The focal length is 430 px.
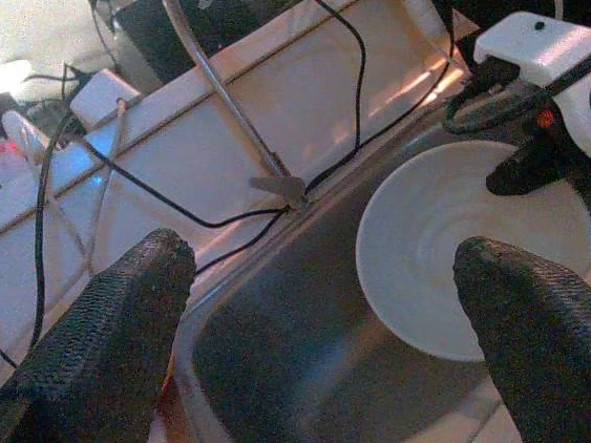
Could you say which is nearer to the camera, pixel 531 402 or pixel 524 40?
pixel 531 402

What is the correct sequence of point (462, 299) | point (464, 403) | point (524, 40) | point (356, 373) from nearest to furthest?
point (462, 299) < point (464, 403) < point (524, 40) < point (356, 373)

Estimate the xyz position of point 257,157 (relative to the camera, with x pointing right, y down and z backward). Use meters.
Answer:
(-0.052, -0.086, -0.587)

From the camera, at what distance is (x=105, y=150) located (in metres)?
0.495

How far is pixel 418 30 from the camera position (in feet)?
2.128

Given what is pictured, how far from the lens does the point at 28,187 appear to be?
18.59 inches

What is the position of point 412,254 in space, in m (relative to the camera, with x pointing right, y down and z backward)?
(0.097, 0.028, -0.358)

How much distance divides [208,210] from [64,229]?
171 mm

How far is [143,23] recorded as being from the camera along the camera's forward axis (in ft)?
2.015

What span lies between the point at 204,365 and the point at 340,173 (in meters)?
0.324

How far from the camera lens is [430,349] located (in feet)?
0.982

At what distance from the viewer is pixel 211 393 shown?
35.8cm

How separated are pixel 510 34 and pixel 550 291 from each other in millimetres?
231

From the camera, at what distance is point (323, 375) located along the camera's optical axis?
1.669 ft

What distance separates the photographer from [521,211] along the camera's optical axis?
0.302 m

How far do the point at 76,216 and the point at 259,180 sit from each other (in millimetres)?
217

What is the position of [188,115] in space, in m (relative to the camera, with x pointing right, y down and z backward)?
(-0.136, -0.134, -0.542)

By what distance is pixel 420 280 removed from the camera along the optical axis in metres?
0.349

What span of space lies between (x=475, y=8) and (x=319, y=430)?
0.521 meters

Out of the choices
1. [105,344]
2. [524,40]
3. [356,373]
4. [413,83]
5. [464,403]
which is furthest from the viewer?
[413,83]

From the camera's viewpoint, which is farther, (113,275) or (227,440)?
(227,440)

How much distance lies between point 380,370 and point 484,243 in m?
0.435

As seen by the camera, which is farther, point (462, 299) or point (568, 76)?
point (568, 76)
